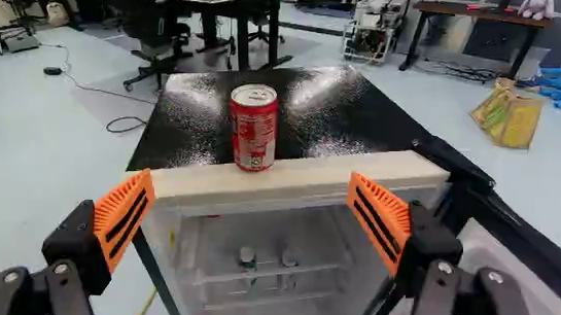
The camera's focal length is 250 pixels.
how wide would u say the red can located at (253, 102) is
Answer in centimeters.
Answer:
5.0 cm
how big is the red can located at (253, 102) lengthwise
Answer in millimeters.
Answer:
110 mm
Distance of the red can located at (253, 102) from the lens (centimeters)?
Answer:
27.4 cm
